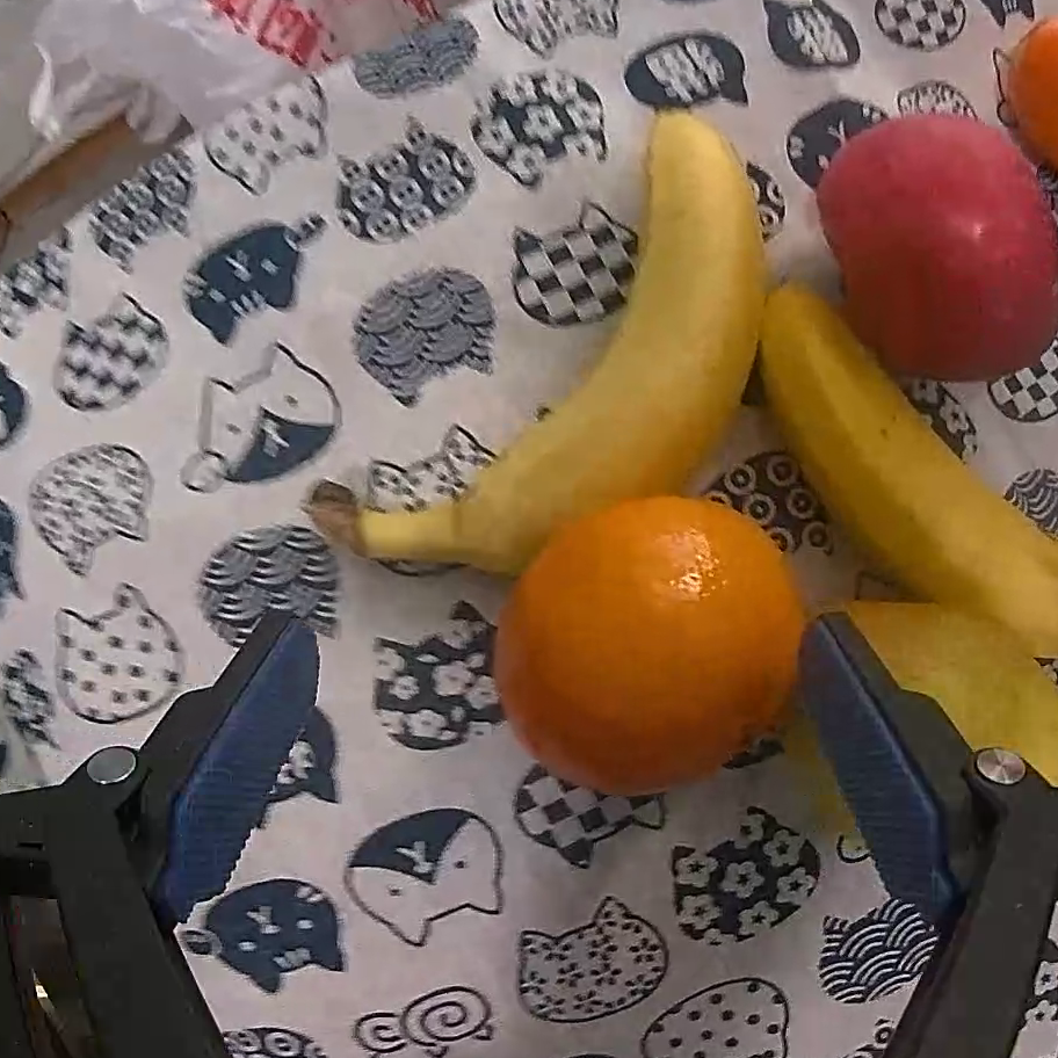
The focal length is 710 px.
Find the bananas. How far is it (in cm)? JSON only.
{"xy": [652, 362], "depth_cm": 16.8}
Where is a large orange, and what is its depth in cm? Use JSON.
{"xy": [647, 644], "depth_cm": 12.5}
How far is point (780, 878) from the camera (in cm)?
16.0
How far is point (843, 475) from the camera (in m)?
0.164
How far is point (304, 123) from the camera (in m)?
0.201
